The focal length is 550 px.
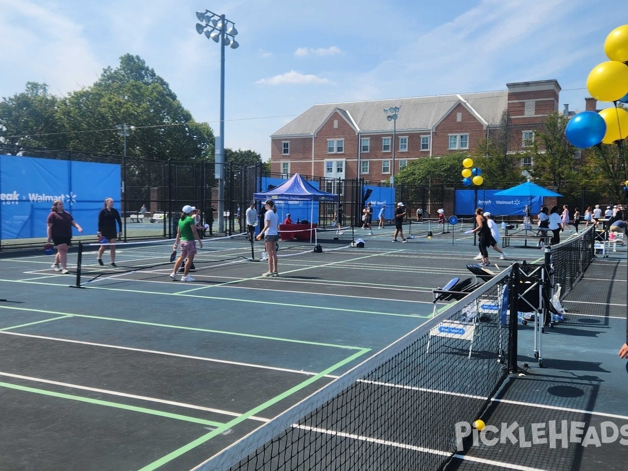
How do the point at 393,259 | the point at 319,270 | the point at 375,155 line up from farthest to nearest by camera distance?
the point at 375,155, the point at 393,259, the point at 319,270

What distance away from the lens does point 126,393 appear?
19.2ft

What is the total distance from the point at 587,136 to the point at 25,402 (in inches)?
280

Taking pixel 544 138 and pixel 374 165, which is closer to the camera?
pixel 544 138

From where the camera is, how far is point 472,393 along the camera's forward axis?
5.82 m

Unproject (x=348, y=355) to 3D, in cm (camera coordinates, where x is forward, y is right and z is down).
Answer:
(733, 45, 159)

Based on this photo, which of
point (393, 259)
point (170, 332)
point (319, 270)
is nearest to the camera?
point (170, 332)

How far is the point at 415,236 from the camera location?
105 feet

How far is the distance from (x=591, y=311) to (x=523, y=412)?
5.99 meters

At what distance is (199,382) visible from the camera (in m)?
6.22

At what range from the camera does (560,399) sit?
582cm

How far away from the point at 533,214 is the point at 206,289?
1747 inches

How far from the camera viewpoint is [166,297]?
11554 millimetres

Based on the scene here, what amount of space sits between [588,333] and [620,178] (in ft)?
151

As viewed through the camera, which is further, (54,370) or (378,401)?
(54,370)

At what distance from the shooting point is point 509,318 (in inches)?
265

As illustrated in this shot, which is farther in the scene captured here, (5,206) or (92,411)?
(5,206)

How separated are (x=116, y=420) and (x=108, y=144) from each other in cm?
5914

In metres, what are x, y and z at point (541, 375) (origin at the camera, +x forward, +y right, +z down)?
(6.65, 2.74, 1.68)

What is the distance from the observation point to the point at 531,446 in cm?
470

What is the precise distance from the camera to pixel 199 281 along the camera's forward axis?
45.7 feet

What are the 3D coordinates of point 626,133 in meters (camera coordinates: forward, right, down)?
(7.19, 4.06, -1.32)

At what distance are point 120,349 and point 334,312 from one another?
396 cm
